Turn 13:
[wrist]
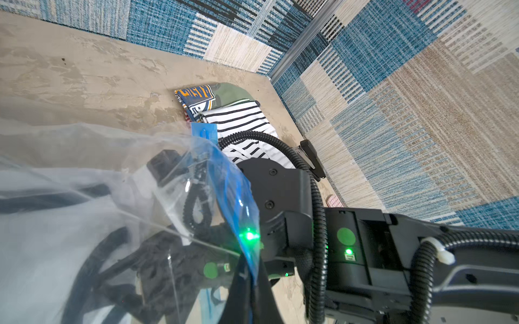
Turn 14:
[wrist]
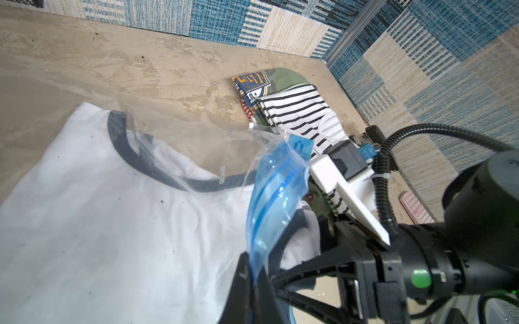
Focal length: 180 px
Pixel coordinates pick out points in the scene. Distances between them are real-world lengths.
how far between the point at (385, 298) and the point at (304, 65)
64.4 centimetres.
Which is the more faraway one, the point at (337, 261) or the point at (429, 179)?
The point at (429, 179).
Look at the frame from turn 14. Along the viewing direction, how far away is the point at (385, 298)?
13.2 centimetres.
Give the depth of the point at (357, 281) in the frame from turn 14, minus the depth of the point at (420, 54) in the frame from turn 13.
-35.8 centimetres.
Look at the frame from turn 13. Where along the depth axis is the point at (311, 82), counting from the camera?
70.1 centimetres.
